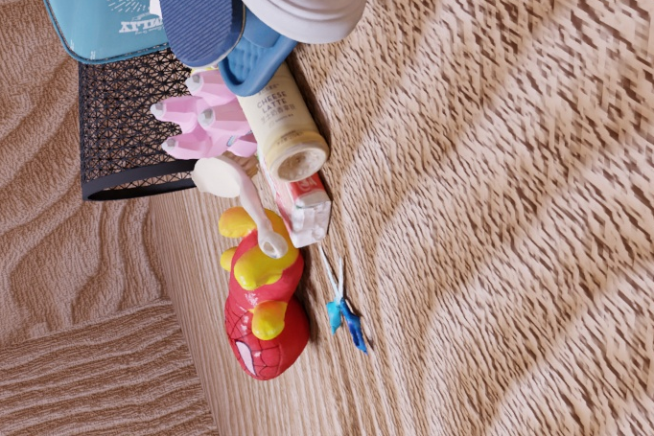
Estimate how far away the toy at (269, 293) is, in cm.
101.0
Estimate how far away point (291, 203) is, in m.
0.836
